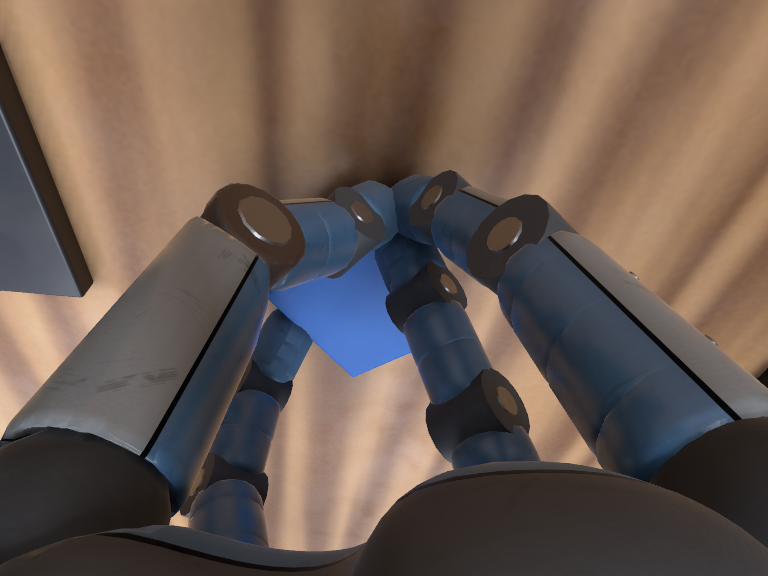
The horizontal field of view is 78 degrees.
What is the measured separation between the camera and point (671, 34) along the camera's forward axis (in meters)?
0.149

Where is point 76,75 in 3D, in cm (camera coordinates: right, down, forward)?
(-10.4, -7.2, 15.9)

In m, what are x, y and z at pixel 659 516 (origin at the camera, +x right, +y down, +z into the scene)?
(0.019, 0.016, 0.032)

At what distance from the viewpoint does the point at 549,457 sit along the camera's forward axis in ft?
1.051

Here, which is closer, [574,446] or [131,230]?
[131,230]

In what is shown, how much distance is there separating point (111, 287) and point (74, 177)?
5.8 cm

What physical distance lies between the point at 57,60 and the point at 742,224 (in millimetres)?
264

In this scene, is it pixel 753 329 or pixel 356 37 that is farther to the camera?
pixel 753 329

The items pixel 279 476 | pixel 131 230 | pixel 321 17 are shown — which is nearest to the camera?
pixel 321 17

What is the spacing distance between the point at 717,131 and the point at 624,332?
147 mm

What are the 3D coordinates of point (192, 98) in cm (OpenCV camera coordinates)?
(-6.7, -6.6, 16.4)

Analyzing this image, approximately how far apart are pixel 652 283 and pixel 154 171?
0.219m

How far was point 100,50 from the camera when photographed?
154mm

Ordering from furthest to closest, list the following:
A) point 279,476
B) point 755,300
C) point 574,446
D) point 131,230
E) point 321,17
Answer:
1. point 279,476
2. point 574,446
3. point 755,300
4. point 131,230
5. point 321,17

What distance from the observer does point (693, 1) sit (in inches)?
5.61

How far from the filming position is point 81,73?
0.521 ft

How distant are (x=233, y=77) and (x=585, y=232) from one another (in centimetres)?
14.9

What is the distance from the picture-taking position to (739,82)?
15.8 centimetres

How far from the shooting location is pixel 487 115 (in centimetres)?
16.6

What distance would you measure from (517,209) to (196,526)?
0.415ft

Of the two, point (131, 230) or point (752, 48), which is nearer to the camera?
point (752, 48)

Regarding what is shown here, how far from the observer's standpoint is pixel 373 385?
270mm

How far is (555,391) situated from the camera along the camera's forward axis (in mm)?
77
